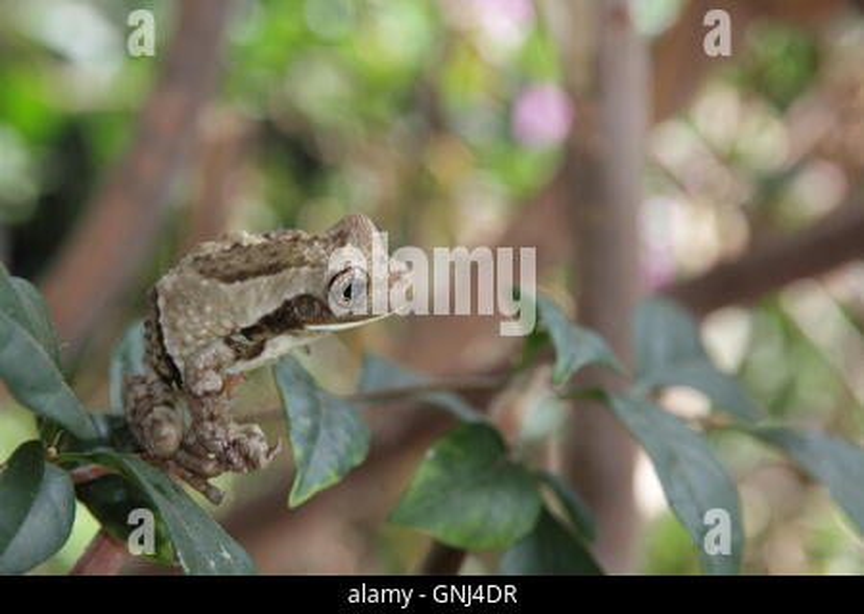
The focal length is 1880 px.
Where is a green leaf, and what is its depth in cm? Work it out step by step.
Position in the image: (179, 519)
Opposite edges: (89, 453), (246, 574)
Size in pixels = sqrt((246 - 89)^2 + (574 - 453)^2) = 198 px
Physical size: about 3.4 cm
Depth = focal length * physical size / size in pixels = 1880 * 3.4 / 198 = 32.3 cm
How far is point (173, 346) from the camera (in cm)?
37.3
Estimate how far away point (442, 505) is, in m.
0.38
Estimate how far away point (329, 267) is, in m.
0.36
